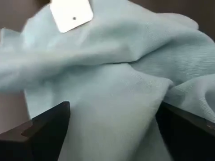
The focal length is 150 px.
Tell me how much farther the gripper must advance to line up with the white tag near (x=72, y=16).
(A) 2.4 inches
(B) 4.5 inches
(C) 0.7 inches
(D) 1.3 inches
(A) 2.4 inches
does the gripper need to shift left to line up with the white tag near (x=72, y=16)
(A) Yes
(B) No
(A) Yes
